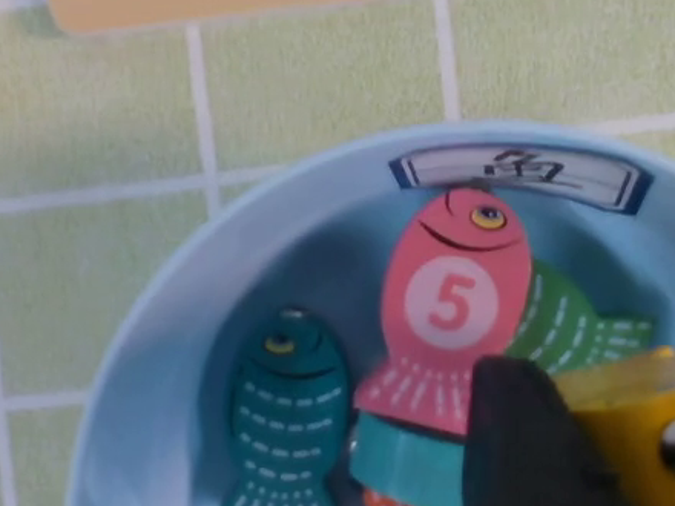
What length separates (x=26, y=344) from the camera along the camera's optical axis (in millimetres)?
184

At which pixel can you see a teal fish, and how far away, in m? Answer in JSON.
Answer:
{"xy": [286, 422], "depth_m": 0.166}

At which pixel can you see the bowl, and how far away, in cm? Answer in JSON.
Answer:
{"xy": [167, 362], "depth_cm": 15.4}

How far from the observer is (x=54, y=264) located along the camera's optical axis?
0.183 metres

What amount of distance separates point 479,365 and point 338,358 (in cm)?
5.7

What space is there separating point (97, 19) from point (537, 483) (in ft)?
0.434

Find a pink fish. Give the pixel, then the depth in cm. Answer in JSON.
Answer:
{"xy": [450, 308], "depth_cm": 15.3}

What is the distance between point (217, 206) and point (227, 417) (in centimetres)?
4.1

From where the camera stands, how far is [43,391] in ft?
0.603

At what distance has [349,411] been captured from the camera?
167 millimetres

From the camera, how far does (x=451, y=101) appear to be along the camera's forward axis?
0.179 metres

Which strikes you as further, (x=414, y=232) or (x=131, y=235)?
(x=131, y=235)

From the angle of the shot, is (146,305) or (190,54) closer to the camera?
(146,305)

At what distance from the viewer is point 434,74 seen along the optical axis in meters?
0.179

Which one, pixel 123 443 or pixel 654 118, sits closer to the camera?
pixel 123 443

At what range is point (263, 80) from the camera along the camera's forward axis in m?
0.180

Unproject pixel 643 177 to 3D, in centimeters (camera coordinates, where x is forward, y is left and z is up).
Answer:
(13.6, -4.3, 1.1)

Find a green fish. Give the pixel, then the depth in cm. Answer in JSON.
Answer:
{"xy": [572, 321], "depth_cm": 16.4}

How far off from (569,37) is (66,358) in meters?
0.115

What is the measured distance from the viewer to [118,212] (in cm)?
18.2

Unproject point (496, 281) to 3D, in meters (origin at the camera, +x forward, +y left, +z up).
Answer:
(0.153, -0.026, -0.005)
